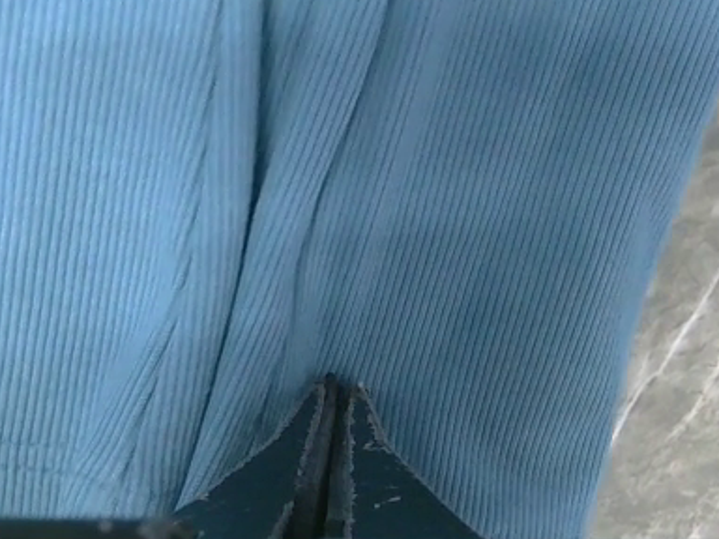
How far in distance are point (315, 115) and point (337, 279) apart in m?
0.032

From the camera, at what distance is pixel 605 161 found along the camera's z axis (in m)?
0.144

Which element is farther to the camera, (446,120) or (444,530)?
(446,120)

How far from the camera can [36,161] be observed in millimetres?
133

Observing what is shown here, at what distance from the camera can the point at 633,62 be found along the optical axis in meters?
0.139

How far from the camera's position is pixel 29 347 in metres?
0.142

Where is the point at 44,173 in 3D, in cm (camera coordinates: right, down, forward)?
(-5.7, -1.7, 13.3)

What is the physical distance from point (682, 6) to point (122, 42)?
10.1 centimetres

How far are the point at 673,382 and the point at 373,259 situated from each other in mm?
79

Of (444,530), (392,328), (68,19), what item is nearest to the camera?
(444,530)

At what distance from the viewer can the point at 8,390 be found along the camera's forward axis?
0.144 meters

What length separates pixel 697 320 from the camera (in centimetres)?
16.4

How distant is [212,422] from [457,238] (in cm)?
6.2

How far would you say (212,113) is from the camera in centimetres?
13.4

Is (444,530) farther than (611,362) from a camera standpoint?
No

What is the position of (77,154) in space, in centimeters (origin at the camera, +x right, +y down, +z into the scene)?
(-5.1, -2.1, 13.3)

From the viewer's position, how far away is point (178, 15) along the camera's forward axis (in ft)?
0.421

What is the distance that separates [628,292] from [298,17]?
0.087 metres

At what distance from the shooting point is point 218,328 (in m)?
0.143

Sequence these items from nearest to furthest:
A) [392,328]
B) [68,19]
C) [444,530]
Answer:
[444,530]
[68,19]
[392,328]

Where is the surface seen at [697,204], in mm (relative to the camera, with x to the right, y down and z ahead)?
(71, -13, 154)

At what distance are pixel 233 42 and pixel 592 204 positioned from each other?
75 millimetres
